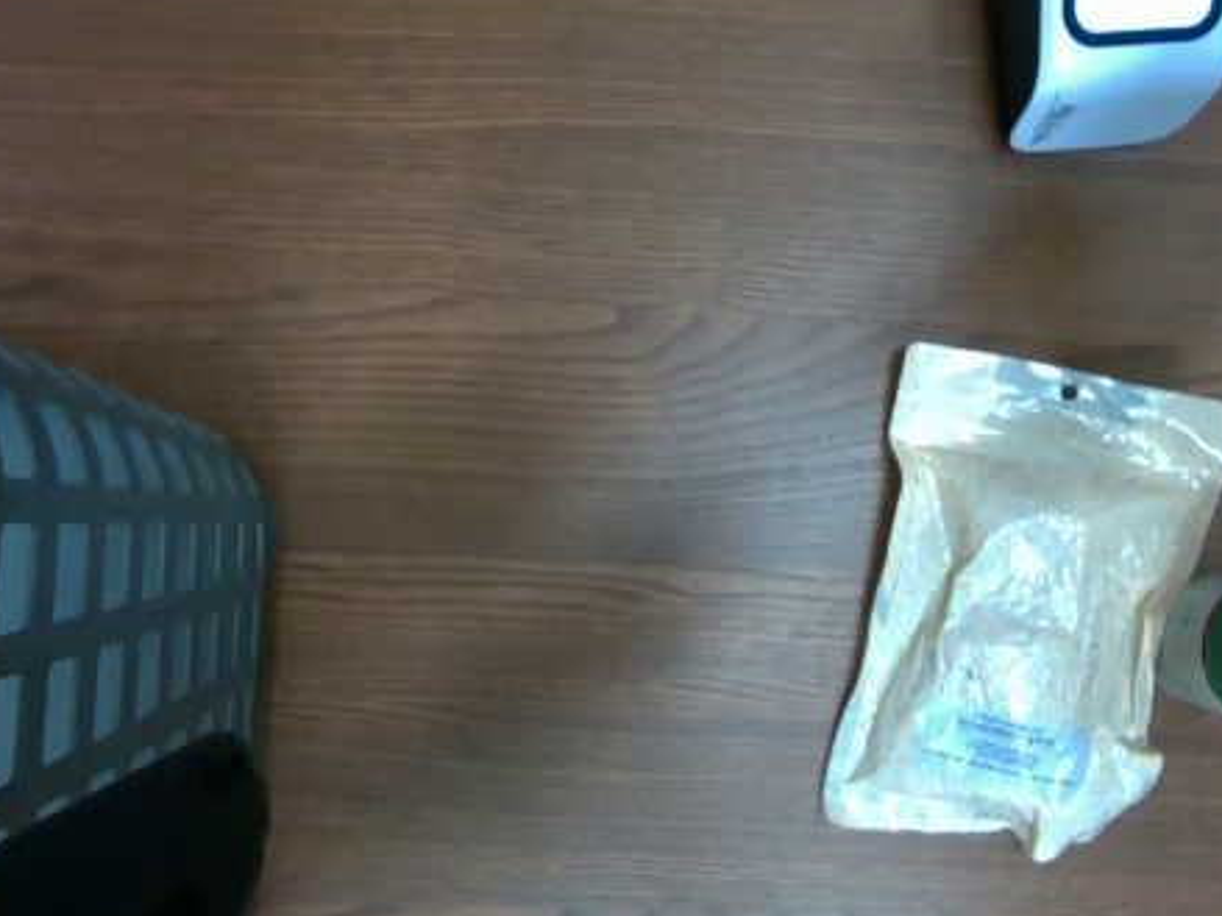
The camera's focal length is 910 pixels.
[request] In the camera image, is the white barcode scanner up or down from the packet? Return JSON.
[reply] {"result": "up"}
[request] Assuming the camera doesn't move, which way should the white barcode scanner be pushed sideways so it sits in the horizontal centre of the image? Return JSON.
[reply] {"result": "left"}
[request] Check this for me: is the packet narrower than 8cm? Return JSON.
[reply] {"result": false}
